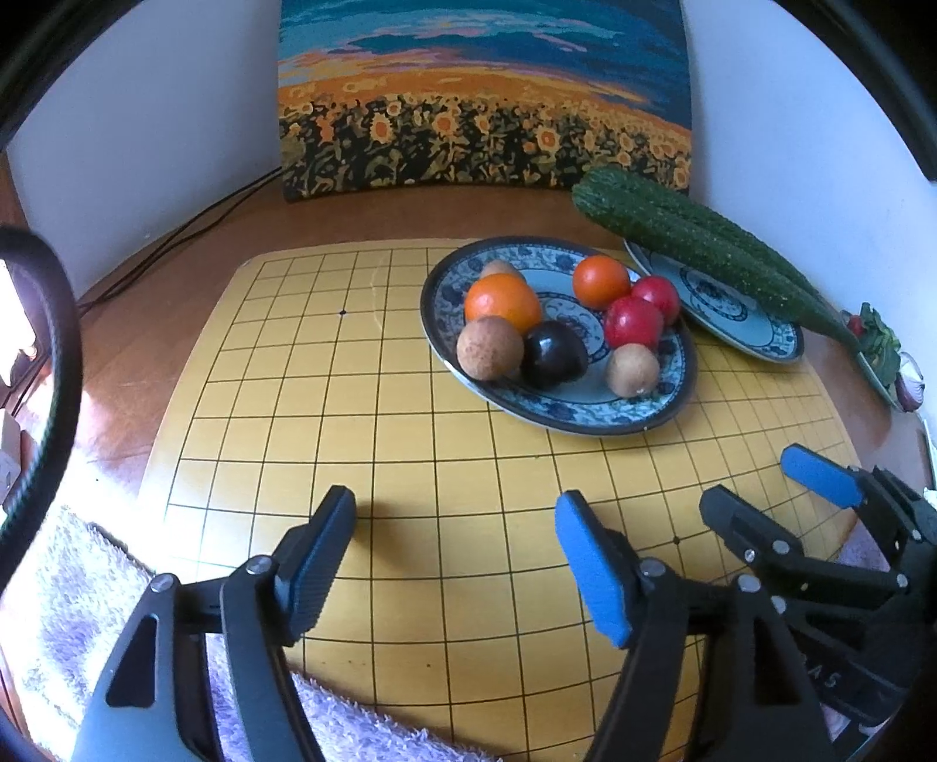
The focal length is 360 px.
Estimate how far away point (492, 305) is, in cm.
14.7
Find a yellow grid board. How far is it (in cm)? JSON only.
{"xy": [351, 410], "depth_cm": 14.9}
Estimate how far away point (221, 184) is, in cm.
29.6
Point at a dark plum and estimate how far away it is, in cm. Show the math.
Location: (554, 353)
Opposite edges: (538, 325), (561, 383)
Size in the image = √((561 − 538)² + (383 − 325)²) = 62 px
Physical size ≈ 2.5 cm
Distance from the camera = focal length × physical size / size in the image = 360 × 2.5 / 62 = 14.5 cm
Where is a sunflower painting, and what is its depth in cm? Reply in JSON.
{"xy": [485, 118], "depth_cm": 27.8}
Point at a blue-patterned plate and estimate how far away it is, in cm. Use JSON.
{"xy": [673, 404], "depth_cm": 14.1}
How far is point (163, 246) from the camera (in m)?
0.261
